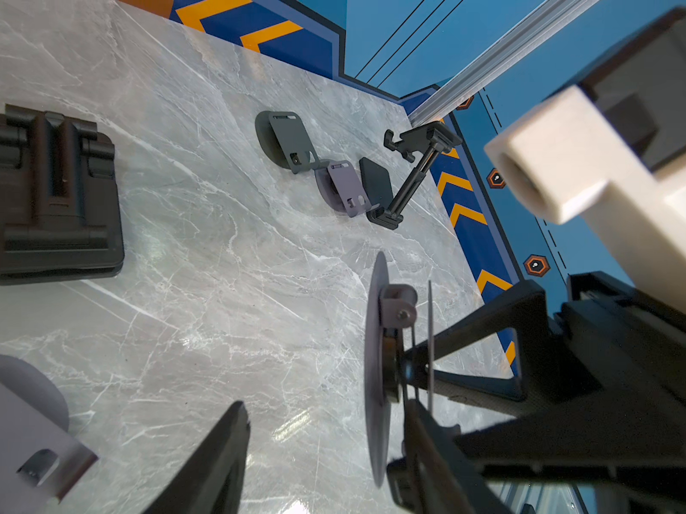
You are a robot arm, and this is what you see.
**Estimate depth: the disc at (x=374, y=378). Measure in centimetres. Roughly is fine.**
11 centimetres

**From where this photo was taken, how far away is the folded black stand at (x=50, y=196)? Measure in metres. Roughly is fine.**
0.17 metres

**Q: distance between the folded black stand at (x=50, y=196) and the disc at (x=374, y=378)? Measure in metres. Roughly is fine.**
0.22 metres

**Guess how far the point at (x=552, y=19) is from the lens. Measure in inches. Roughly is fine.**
21 inches

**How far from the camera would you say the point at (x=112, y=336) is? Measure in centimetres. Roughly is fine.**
20 centimetres

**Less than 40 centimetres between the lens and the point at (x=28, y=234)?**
Yep

